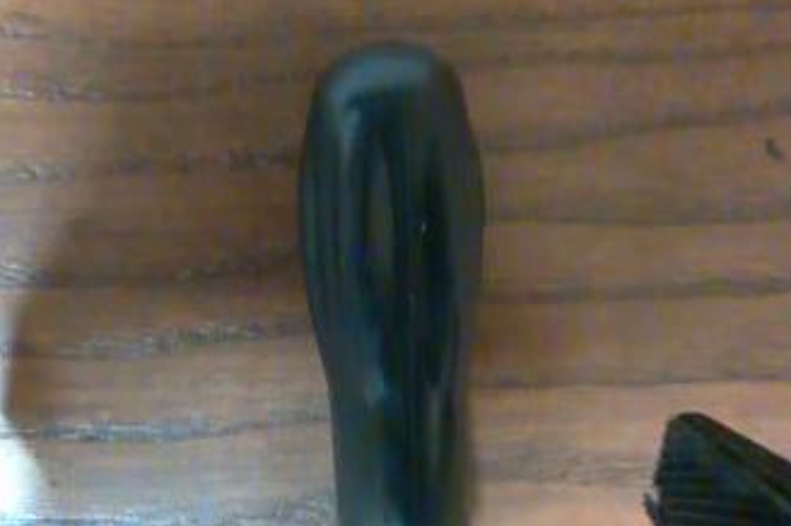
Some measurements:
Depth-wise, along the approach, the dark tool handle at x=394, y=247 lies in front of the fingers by 1 centimeter.
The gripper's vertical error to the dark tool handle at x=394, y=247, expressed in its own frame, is 3 centimeters up.
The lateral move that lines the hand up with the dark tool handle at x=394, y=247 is 1 centimeter right.
